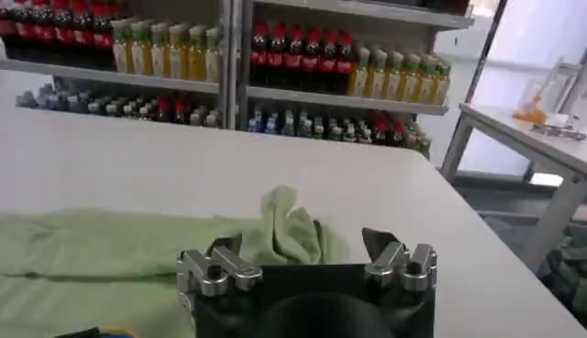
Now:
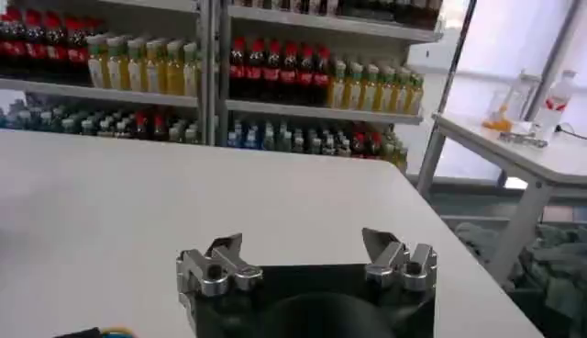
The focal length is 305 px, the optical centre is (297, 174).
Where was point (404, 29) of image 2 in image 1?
[432, 15]
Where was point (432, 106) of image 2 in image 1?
[459, 95]
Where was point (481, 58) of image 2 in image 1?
[515, 46]
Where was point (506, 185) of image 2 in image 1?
[533, 182]
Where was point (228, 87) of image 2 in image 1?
[249, 73]
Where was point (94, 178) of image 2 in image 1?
[118, 159]
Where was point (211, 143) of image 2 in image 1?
[231, 130]
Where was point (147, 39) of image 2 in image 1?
[169, 24]
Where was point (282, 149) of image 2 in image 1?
[301, 135]
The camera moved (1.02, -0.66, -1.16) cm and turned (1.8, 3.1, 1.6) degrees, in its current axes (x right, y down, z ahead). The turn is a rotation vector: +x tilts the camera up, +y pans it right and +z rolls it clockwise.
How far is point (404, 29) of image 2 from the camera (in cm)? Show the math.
Same point in image 1: (432, 15)
Lens distortion: small
Corrected for the turn = (432, 15) rotated by (-1.8, -3.1, -1.6) degrees = (407, 27)
Disparity in x = 407 - 404 = 3 px, too small to triangulate
Depth ≈ 122.5 cm
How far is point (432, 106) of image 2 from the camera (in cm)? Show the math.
Same point in image 1: (459, 95)
Lens distortion: small
Corrected for the turn = (459, 95) rotated by (-1.8, -3.1, -1.6) degrees = (435, 103)
Disparity in x = 435 - 432 = 3 px, too small to triangulate
Depth ≈ 187.6 cm
